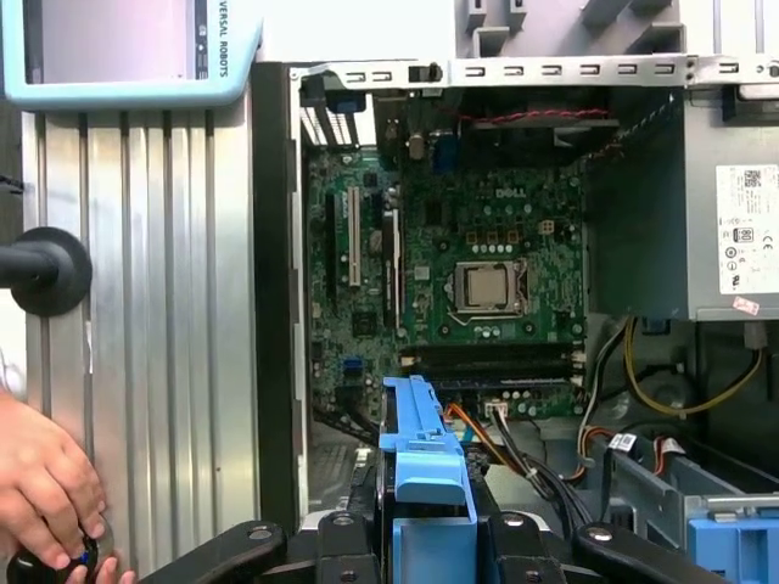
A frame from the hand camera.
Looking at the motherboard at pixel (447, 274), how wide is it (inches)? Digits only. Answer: 9.6
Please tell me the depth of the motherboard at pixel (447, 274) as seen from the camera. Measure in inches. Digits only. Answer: 16.9
